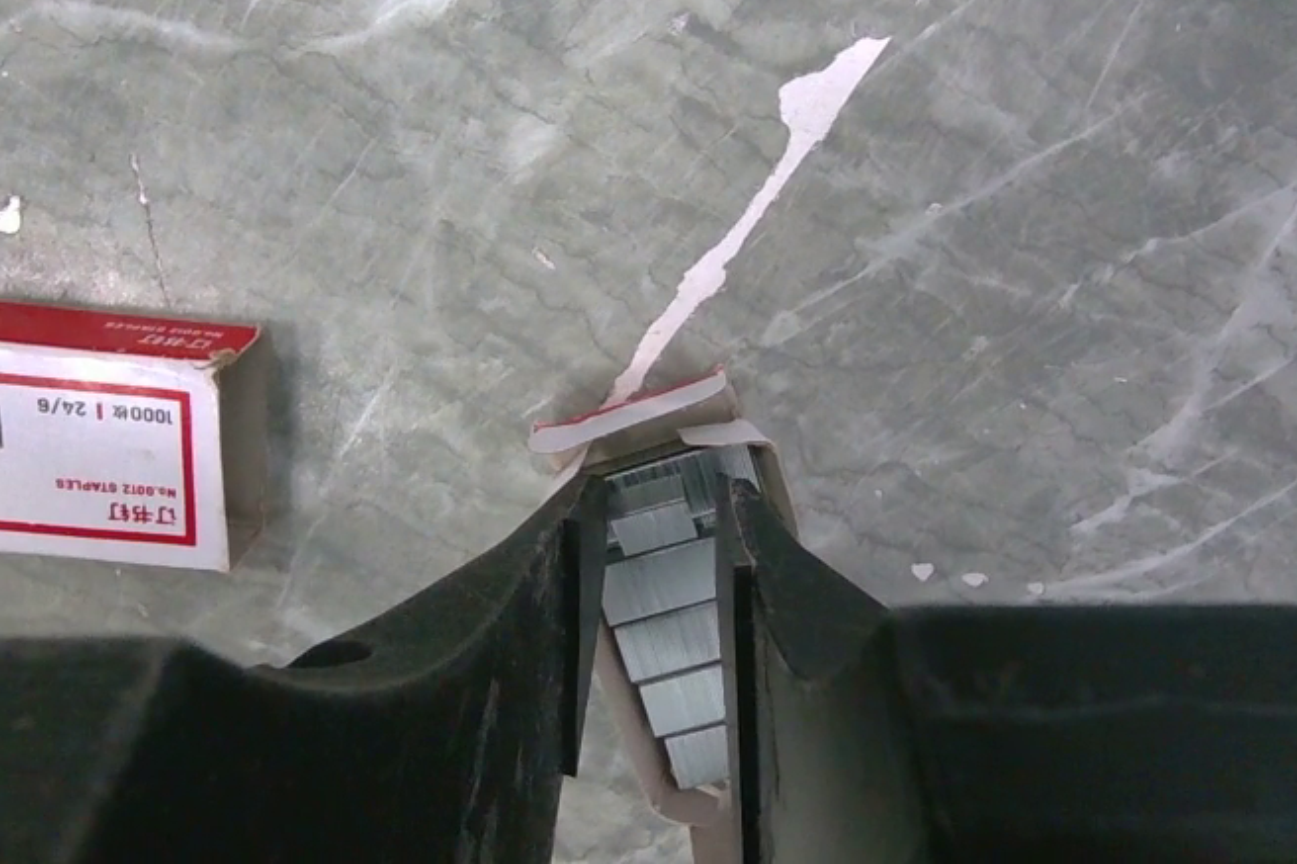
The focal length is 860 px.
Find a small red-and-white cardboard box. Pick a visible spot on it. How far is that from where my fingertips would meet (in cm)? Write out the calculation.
Where the fingertips would meet: pixel (658, 493), depth ~ 14.9 cm
Small red-and-white cardboard box: pixel (107, 469), depth ~ 13.7 cm
Forward = object depth - fingertip depth = 13.7 - 14.9 = -1.2 cm
Right of the fingertips ~ -8.9 cm
Down from the fingertips ~ -0.5 cm
Distance = sqrt(forward**2 + right**2 + down**2) = sqrt((-1.2)**2 + (-8.9)**2 + (-0.5)**2) = 9.0 cm
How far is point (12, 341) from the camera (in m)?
0.133
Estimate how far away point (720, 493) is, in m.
0.140
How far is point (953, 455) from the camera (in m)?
0.163
